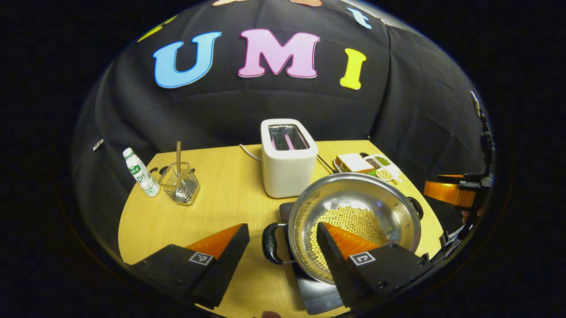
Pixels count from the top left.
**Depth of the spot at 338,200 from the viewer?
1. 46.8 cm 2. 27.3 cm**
2. 27.3 cm

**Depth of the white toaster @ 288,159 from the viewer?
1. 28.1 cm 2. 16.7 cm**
1. 28.1 cm

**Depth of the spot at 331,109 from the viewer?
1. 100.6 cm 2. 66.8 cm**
2. 66.8 cm

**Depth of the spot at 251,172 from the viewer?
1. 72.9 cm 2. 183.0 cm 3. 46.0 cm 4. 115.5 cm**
3. 46.0 cm

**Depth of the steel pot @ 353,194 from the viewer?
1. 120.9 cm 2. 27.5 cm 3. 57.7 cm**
2. 27.5 cm

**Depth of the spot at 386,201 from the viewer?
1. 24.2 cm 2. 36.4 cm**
1. 24.2 cm

